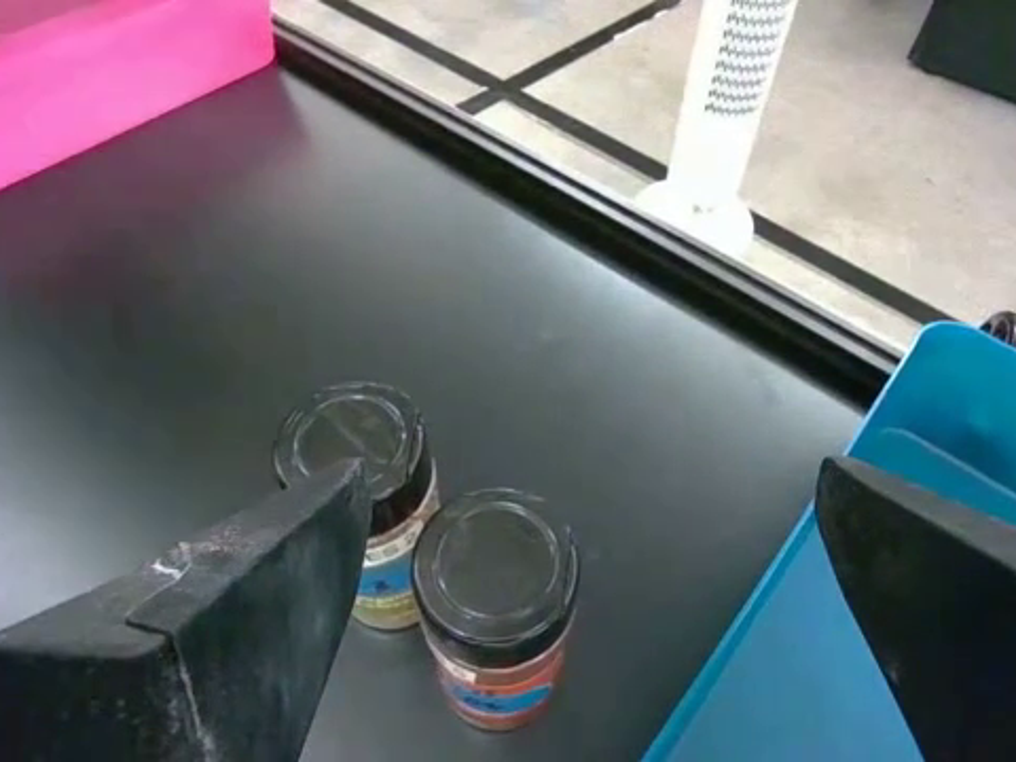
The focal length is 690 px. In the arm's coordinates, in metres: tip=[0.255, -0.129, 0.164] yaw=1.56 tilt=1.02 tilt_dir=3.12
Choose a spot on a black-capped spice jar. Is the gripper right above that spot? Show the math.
Black-capped spice jar: pixel (494, 564)
Going straight down, the gripper lands at: (564, 729)
Offset right in the image ≈ -0.022 m
Offset up in the image ≈ 0.020 m
Image right, in the arm's axes = (cos(yaw), sin(yaw)) = (cos(1.56), sin(1.56)) = (0.011, 1.000)
Image up, in the arm's axes = (-sin(yaw), cos(yaw)) = (-1.000, 0.011)
Move = offset right · image right + offset up · image up = -0.022 · (0.011, 1.000) + 0.020 · (-1.000, 0.011) = (-0.020, -0.022) m
New position = tip + move = (0.255, -0.129) + (-0.020, -0.022) = (0.235, -0.151) m
Distance to move = √((-0.020)² + (-0.022)²) = 0.030 m
Lined up (within 0.02 m)? 0.030 ≥ 0.02, so no
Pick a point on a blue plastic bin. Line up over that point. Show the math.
Blue plastic bin: pixel (993, 430)
Going straight down, the gripper lands at: (564, 729)
Offset right in the image ≈ 0.192 m
Offset up in the image ≈ 0.118 m
Image right, in the arm's axes = (cos(yaw), sin(yaw)) = (cos(1.56), sin(1.56)) = (0.011, 1.000)
Image up, in the arm's axes = (-sin(yaw), cos(yaw)) = (-1.000, 0.011)
Move = offset right · image right + offset up · image up = 0.192 · (0.011, 1.000) + 0.118 · (-1.000, 0.011) = (-0.116, 0.193) m
New position = tip + move = (0.255, -0.129) + (-0.116, 0.193) = (0.139, 0.064) m
Distance to move = √((-0.116)² + 0.193²) = 0.225 m
Lined up to begin with (within 0.02 m)? 0.225 ≥ 0.02, so no
